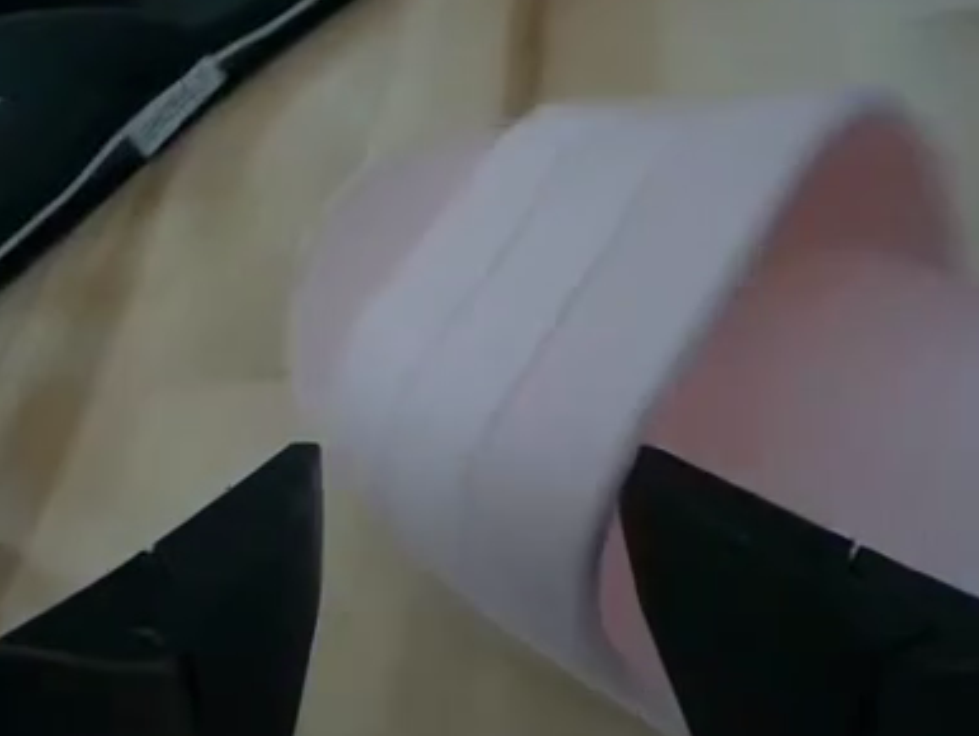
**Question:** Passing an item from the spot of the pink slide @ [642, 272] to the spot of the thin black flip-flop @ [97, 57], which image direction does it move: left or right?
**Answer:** left

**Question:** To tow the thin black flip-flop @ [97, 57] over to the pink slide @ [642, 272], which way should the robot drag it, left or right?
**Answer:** right

